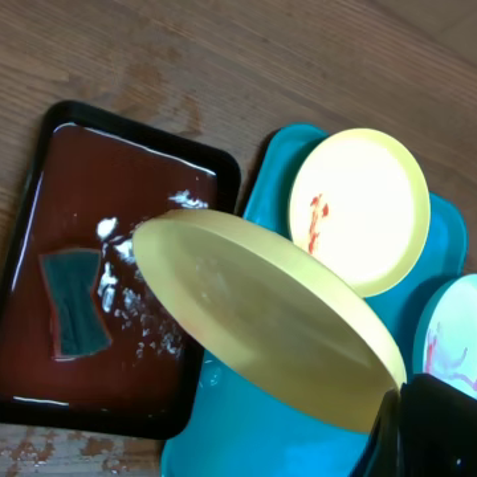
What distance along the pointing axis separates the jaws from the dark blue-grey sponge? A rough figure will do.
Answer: Approximately 25cm.
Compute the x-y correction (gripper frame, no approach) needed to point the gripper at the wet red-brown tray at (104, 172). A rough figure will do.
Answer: You'd move 9cm left and 5cm down.
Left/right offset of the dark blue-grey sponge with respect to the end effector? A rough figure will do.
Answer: About 11cm left, I think.
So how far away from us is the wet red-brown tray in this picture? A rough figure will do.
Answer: 40cm or so.
